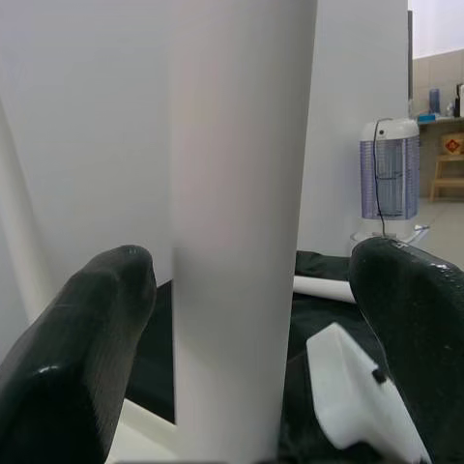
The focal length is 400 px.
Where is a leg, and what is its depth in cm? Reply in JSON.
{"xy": [238, 242], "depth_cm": 9.4}
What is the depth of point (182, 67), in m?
0.090
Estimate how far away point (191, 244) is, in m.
0.096
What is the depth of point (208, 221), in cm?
9.3
